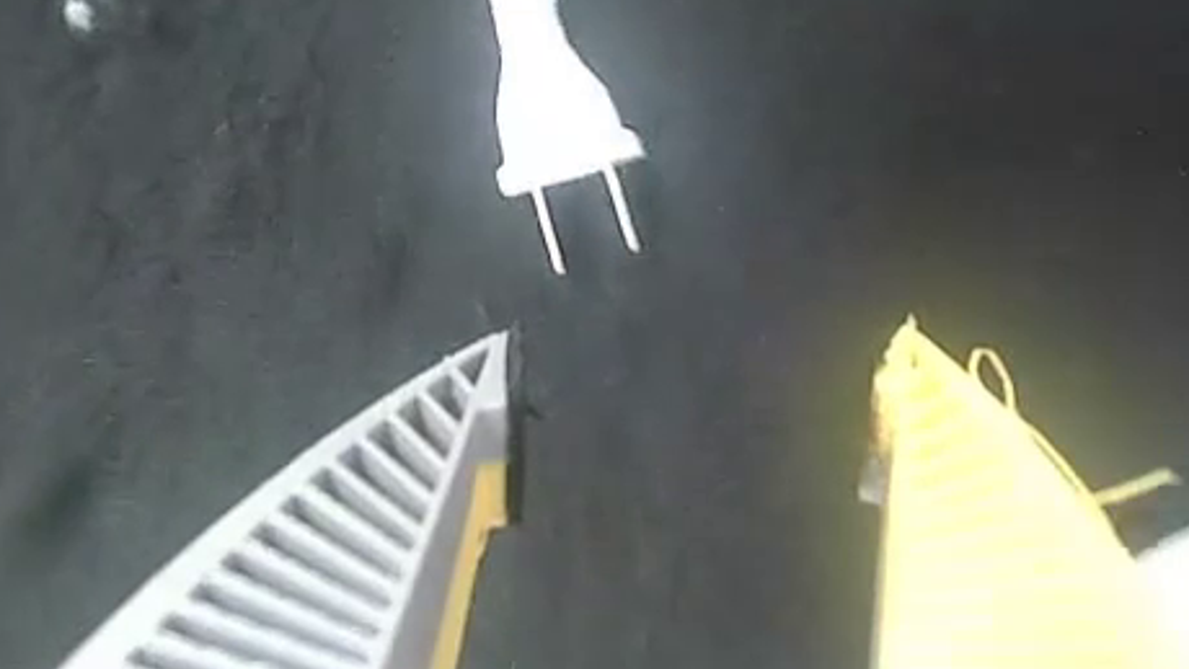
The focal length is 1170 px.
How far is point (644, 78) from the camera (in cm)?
19.9
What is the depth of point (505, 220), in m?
0.203
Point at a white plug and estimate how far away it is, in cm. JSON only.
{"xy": [562, 127], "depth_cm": 19.4}
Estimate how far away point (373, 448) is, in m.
0.106
